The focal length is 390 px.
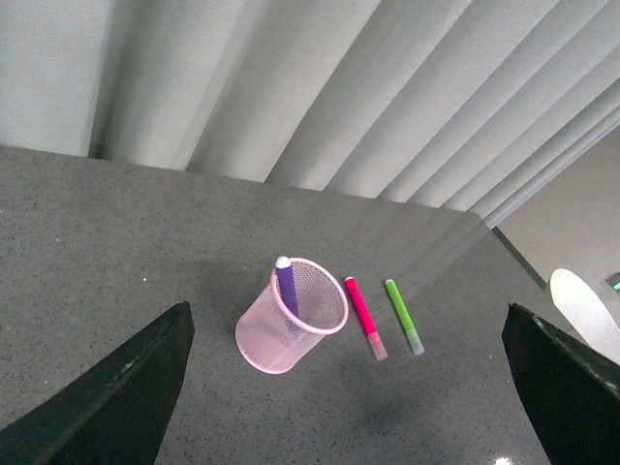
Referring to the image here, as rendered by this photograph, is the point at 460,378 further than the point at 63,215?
Yes

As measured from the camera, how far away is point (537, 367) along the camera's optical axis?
87mm

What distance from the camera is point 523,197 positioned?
1.200m

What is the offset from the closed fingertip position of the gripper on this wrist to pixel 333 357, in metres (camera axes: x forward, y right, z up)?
(0.373, 0.020, -0.126)

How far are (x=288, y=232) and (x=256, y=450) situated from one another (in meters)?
0.326

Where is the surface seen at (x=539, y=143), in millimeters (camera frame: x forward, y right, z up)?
(993, 594, 244)

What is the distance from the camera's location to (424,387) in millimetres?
530

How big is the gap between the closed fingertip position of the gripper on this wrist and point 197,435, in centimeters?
28.9

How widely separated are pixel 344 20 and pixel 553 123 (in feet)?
2.388

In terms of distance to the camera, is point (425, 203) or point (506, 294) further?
point (425, 203)

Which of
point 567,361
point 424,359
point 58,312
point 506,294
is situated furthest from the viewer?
point 506,294

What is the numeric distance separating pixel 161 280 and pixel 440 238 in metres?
0.682

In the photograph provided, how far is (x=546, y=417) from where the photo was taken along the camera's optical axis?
0.278ft

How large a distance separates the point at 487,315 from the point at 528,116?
1.484 feet

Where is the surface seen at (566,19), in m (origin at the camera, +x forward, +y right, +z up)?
(0.641, 0.429, 0.365)

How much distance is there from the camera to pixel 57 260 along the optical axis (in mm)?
366

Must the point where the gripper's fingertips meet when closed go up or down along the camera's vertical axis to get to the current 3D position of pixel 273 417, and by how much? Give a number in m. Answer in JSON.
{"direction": "down", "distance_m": 0.154}

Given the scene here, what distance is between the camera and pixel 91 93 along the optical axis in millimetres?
411

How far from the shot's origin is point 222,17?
1.350 feet

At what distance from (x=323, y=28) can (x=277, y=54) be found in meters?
0.067

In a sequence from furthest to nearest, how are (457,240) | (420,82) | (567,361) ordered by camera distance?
(457,240), (420,82), (567,361)

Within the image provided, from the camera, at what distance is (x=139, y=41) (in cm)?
42.7

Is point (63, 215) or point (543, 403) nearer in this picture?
point (543, 403)

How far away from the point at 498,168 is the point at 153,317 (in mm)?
974

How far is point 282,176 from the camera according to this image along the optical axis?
0.718 m

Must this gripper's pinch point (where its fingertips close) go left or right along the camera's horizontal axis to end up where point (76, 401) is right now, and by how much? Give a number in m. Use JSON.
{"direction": "left", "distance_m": 0.048}

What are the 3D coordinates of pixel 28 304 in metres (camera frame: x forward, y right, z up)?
(0.324, -0.238, -0.056)
